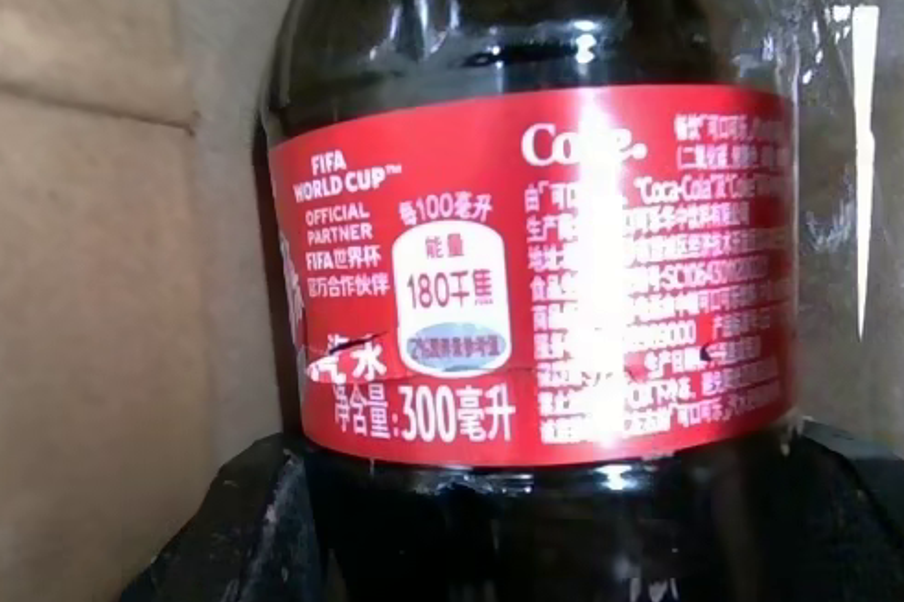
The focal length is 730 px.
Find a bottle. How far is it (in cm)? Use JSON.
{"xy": [531, 196], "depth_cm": 6.8}
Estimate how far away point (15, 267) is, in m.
0.068
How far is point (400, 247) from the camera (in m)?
0.072
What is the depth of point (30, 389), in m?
0.070
